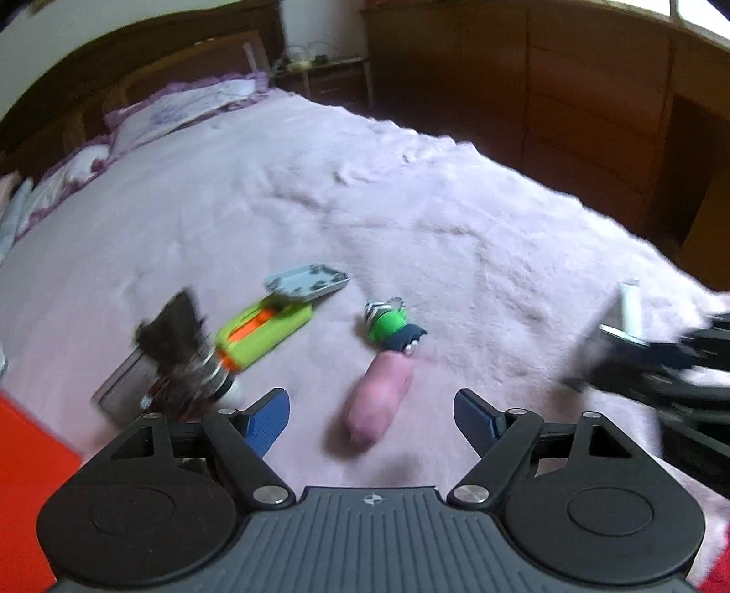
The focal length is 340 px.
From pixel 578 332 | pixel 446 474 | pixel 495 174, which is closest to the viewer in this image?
pixel 446 474

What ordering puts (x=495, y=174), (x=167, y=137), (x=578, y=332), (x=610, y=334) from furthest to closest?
(x=167, y=137) > (x=495, y=174) > (x=578, y=332) > (x=610, y=334)

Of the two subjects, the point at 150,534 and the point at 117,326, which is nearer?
the point at 150,534

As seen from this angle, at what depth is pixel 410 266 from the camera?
28.8 centimetres

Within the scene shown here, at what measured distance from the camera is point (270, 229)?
36.9cm

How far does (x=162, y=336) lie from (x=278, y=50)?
1.824 m

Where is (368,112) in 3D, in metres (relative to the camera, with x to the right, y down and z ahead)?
(-0.026, -1.040, 1.555)

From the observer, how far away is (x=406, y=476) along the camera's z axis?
0.567ft

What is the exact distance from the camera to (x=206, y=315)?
28.2cm

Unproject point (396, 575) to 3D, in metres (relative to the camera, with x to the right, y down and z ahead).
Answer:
(0.004, 0.040, 0.040)

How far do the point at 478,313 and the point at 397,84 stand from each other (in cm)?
178.0

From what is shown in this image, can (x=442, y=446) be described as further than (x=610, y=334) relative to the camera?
Yes

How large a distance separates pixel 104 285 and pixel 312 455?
0.393m

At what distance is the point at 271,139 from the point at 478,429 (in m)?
0.712

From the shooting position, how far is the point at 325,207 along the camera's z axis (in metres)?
0.380

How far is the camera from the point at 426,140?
0.503m

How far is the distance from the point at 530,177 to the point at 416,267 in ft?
3.731

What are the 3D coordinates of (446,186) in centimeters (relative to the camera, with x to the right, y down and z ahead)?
(8.5, -14.8, 37.5)

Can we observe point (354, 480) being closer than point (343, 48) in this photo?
Yes

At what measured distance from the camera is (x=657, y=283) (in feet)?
0.768

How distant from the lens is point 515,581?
0.036 meters

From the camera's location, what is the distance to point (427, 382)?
21.2cm

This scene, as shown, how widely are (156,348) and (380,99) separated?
6.286 ft
